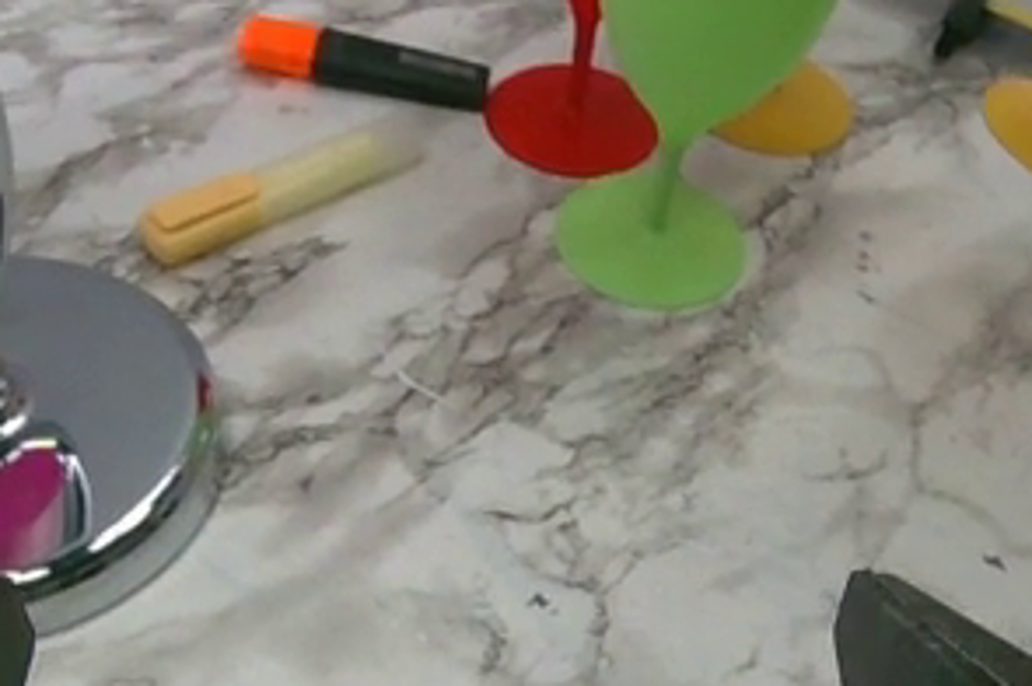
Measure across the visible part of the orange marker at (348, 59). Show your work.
Real span: about 10.5 cm
Edge pixels: (239, 37), (486, 87)
Apparent span = sqrt((486 - 239)^2 + (87 - 37)^2) = 252 px
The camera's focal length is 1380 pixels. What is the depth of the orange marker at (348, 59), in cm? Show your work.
Distance = focal length * real span / apparent span = 1380 * 10.5 / 252 = 57.5 cm
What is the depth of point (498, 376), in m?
0.483
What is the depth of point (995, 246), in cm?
55.5
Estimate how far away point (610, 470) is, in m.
0.461
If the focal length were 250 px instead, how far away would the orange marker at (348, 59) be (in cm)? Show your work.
Distance = focal length * real span / apparent span = 250 * 10.5 / 252 = 10.4 cm
